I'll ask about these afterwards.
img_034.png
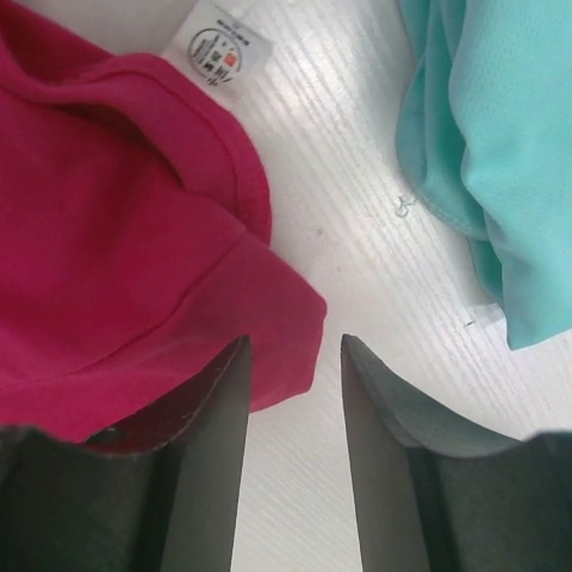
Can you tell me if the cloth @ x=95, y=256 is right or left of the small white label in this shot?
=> left
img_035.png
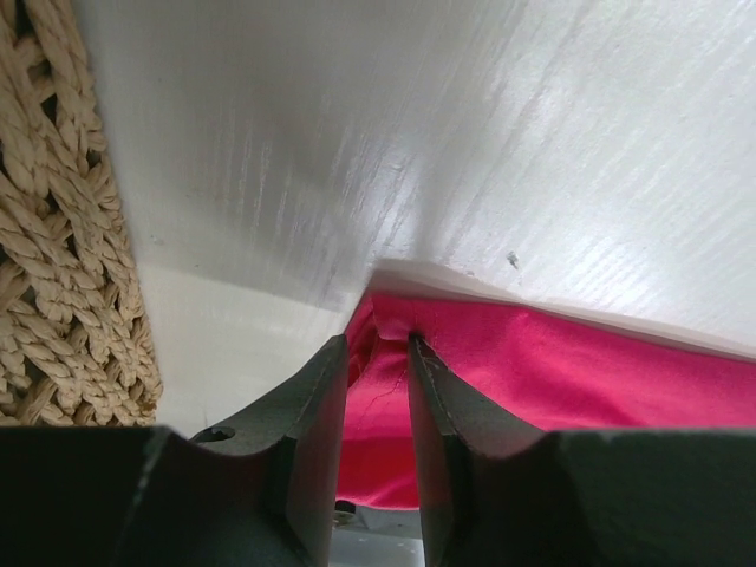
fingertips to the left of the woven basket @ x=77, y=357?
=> no
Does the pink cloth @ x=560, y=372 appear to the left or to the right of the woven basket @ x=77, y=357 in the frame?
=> right
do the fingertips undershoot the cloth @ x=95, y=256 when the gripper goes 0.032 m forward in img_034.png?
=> no
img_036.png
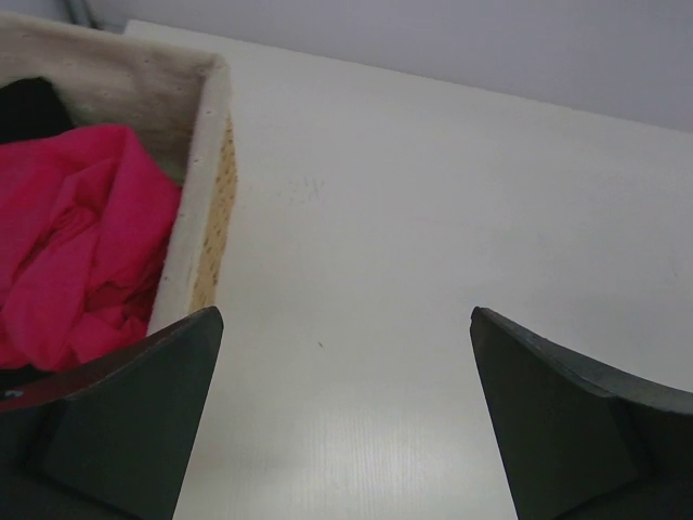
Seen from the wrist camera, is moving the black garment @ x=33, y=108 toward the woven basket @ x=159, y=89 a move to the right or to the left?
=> right
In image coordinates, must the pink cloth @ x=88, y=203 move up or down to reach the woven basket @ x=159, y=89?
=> up
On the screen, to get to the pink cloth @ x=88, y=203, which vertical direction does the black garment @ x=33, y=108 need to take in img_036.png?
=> down
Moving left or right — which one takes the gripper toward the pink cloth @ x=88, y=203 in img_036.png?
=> left
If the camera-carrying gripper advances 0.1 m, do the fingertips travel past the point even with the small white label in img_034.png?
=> yes
